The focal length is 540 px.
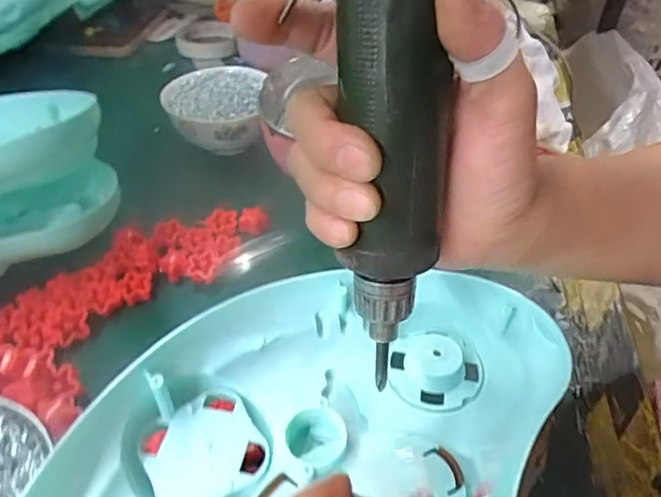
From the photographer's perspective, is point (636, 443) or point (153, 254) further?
point (153, 254)

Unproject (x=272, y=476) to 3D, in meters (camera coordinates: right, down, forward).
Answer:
(-0.028, 0.108, 0.256)

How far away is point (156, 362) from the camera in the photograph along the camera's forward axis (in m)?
0.274

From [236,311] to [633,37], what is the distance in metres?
1.232

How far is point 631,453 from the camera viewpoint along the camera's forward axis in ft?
1.032

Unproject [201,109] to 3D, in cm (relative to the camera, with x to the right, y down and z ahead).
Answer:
(-11.8, -12.6, 49.0)

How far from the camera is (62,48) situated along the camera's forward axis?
2.127 feet

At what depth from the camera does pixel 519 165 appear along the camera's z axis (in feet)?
0.639

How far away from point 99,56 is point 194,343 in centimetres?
52.5

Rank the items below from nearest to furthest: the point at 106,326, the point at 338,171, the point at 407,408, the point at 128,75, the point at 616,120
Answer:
the point at 338,171 < the point at 407,408 < the point at 106,326 < the point at 128,75 < the point at 616,120

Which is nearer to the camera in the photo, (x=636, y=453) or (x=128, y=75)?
(x=636, y=453)

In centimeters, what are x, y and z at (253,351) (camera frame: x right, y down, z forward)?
(-4.3, 5.7, 29.9)

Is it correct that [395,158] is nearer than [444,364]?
Yes

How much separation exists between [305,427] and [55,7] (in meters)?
0.552

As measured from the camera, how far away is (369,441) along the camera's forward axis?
27.1 cm

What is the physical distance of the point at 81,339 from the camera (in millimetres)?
363

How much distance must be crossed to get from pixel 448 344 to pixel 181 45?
531 mm

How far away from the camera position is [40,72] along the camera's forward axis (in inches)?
24.91

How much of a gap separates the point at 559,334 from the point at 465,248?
101 millimetres

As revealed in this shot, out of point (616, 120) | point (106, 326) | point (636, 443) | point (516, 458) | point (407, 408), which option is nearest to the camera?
point (516, 458)

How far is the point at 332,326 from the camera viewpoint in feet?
1.040

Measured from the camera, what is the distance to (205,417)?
0.920ft

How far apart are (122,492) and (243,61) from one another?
1.792ft
